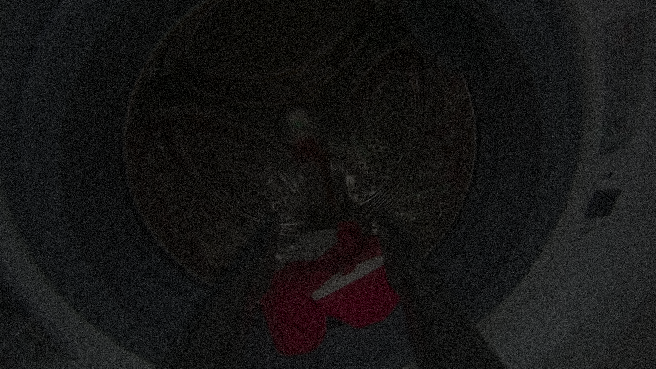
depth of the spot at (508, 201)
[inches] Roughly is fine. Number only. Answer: 7
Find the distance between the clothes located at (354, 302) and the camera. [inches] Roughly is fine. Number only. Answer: 10
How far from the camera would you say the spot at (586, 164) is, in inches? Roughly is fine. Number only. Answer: 6
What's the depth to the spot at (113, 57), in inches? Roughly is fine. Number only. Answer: 5
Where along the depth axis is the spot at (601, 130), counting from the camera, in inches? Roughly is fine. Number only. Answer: 6
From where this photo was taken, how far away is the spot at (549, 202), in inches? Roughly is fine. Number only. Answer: 6
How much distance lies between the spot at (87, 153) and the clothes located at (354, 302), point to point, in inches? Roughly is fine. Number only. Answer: 9
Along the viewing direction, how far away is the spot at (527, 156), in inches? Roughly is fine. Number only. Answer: 6
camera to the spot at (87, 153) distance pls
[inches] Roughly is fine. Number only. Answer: 5
